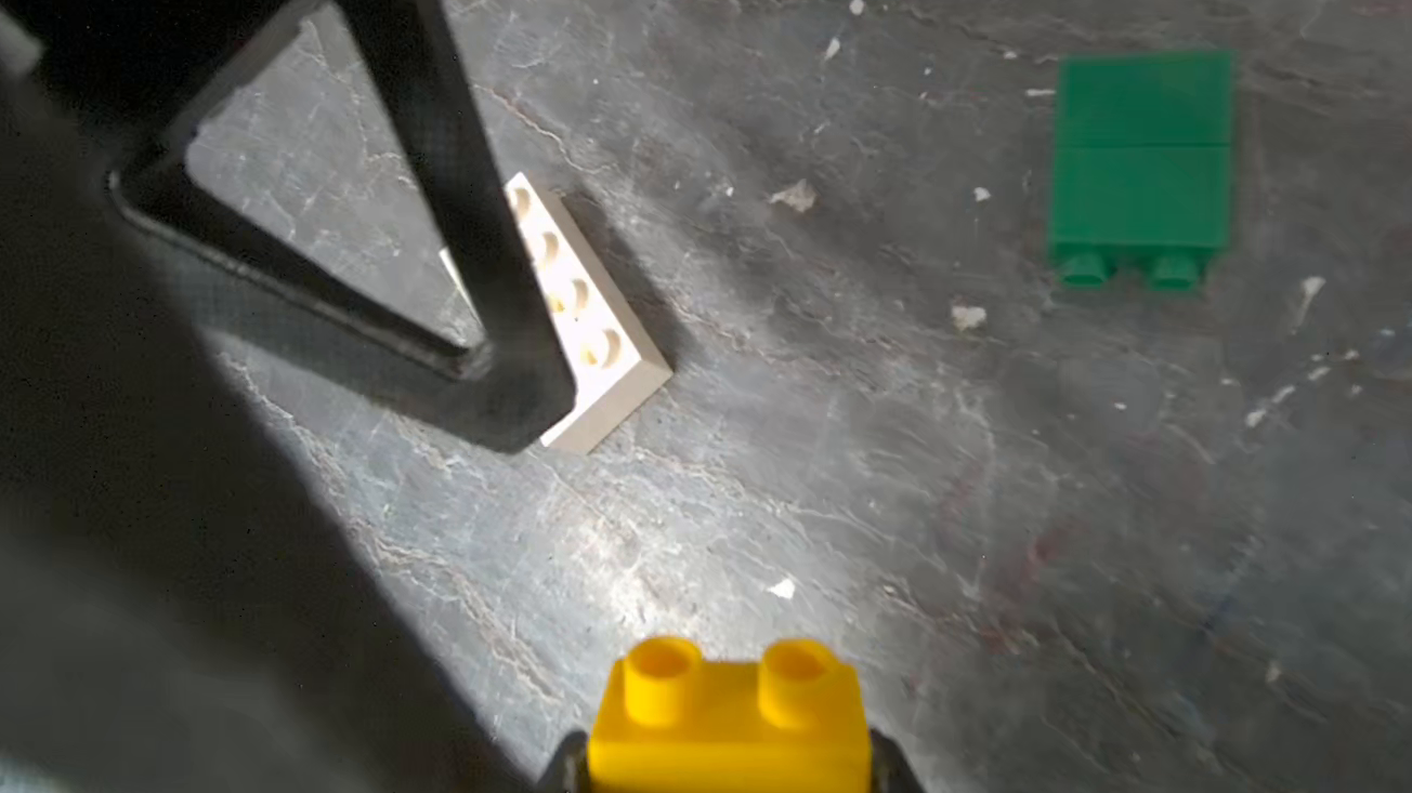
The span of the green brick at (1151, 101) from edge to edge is 1.7 centimeters.
